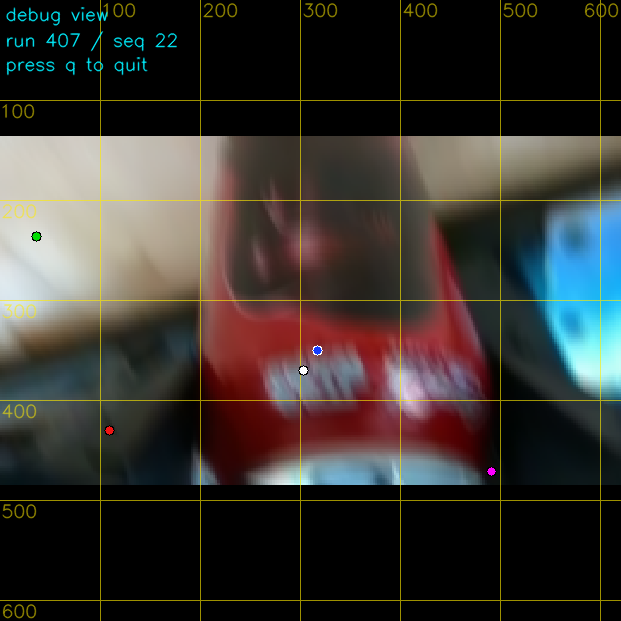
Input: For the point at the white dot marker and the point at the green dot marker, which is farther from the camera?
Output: The point at the green dot marker
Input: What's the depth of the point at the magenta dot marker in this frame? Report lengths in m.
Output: Around 0.089 metres
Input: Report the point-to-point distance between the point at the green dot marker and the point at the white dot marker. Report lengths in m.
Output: Around 0.165 metres
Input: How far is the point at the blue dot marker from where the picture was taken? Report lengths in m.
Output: Around 0.078 metres
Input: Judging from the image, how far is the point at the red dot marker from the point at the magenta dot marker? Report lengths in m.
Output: Around 0.064 metres
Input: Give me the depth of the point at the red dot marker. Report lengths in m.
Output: Around 0.069 metres
